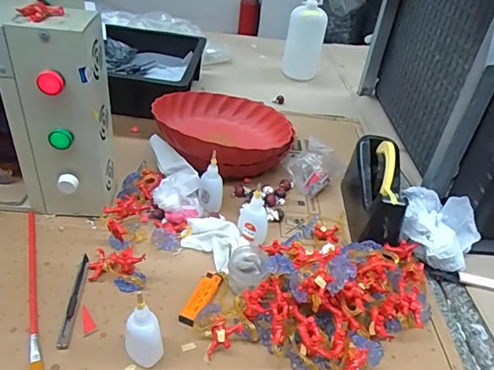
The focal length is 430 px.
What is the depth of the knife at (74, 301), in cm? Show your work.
Edge pixels: (87, 255), (61, 349)
True size parallel to the image plane ≈ 12.1 cm
Size in the image = sqrt((87 - 61)^2 + (349 - 255)^2) = 98 px
Depth = focal length * true size / size in the image = 430 * 12.1 / 98 = 53.1 cm
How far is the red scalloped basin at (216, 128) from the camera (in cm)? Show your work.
Edge pixels: (151, 109), (295, 136)
True size parallel to the image plane ≈ 27.4 cm
Size in the image = sqrt((295 - 151)^2 + (136 - 109)^2) = 147 px
Depth = focal length * true size / size in the image = 430 * 27.4 / 147 = 80.1 cm
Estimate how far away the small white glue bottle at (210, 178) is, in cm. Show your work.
Edge pixels: (213, 150), (213, 213)
True size parallel to the image plane ≈ 9.8 cm
Size in the image = 213 - 150 = 63 px
Depth = focal length * true size / size in the image = 430 * 9.8 / 63 = 66.9 cm
